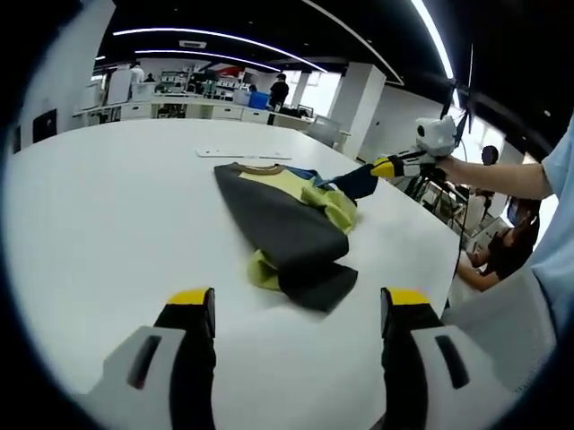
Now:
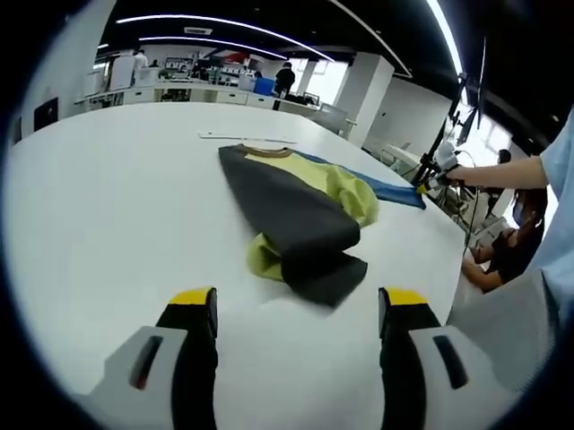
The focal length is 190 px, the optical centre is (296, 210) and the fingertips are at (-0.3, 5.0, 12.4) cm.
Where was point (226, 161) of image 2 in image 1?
[222, 180]
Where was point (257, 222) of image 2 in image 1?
[254, 238]
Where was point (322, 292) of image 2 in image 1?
[316, 300]
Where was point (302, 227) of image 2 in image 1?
[296, 241]
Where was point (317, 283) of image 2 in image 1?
[311, 292]
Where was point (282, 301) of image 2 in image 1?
[279, 309]
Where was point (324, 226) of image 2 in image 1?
[315, 239]
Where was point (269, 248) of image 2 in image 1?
[267, 262]
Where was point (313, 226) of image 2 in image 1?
[305, 239]
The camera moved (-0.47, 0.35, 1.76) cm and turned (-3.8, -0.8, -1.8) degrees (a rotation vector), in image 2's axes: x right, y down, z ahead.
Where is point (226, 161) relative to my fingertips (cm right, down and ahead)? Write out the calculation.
In image 1: (222, 180)
Lens distortion: small
Corrected for the turn = (222, 180) rotated by (3.8, 0.8, 1.8) degrees = (225, 165)
Disparity in y = 165 - 161 = 4 px, too small to triangulate
Estimated depth ≈ 31.2 cm
Right of the camera ≈ -12.4 cm
Down from the camera ≈ -8.6 cm
Offset = (right, down, depth) - fingertips = (-12.4, -8.6, 31.2) - (-0.3, 5.0, 12.4) = (-12.1, -13.6, 18.8) cm
If I closed now, would that point be between the fingertips? no
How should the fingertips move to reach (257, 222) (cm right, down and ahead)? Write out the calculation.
In image 1: (254, 238)
Lens distortion: small
Corrected for the turn = (254, 238) rotated by (3.8, 0.8, 1.8) degrees = (256, 224)
Disparity in y = 224 - 222 = 2 px, too small to triangulate
Estimated depth ≈ 20.1 cm
Right of the camera = (x - centre x) * depth / focal length = (257 - 296) * 20.1 / 190 = -4.1 cm
Down from the camera = (y - centre y) * depth / focal length = (222 - 210) * 20.1 / 190 = 1.3 cm
Offset = (right, down, depth) - fingertips = (-4.1, 1.3, 20.1) - (-0.3, 5.0, 12.4) = (-3.8, -3.7, 7.7) cm
If I closed now, would that point be between the fingertips? no
